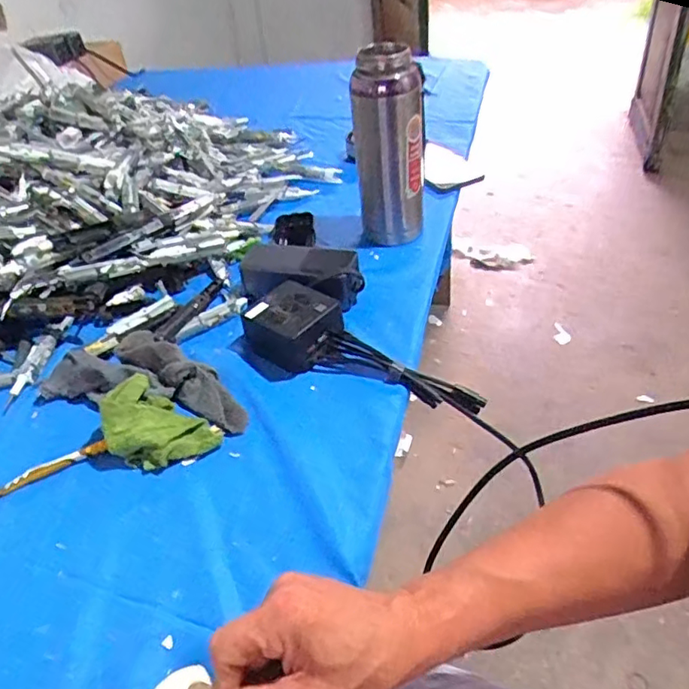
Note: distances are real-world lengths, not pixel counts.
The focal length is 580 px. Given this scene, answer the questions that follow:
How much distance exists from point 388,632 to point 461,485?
887mm

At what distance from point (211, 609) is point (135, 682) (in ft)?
0.200

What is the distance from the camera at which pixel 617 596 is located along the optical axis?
34.5 centimetres

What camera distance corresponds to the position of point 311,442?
1.662 feet

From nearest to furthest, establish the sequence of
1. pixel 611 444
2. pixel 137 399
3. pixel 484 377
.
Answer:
pixel 137 399 < pixel 611 444 < pixel 484 377

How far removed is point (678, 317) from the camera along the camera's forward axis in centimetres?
146.7

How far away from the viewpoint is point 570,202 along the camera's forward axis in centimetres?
180.3

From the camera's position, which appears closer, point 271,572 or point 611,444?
point 271,572

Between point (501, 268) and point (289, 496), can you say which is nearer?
point (289, 496)

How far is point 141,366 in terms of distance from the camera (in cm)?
55.2

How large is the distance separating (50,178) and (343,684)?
0.682 meters

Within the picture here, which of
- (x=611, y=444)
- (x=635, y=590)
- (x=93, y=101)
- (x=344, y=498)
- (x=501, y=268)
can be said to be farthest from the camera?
(x=501, y=268)

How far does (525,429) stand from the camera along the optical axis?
1263 millimetres

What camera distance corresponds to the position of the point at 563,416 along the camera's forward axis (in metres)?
1.256

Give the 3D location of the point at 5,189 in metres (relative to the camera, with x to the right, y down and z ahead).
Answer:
(-0.417, -0.190, 0.712)

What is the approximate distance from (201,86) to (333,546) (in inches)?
49.15

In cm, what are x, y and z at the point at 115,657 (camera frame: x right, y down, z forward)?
(-15.2, 20.7, 38.3)

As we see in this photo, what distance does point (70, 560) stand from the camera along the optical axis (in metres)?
0.445

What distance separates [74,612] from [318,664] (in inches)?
8.23

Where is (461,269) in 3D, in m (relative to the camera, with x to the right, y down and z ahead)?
(0.337, -0.216, 1.668)

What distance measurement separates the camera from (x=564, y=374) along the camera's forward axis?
4.422ft

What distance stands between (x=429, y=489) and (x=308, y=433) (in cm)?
72.3

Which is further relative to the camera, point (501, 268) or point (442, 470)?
point (501, 268)
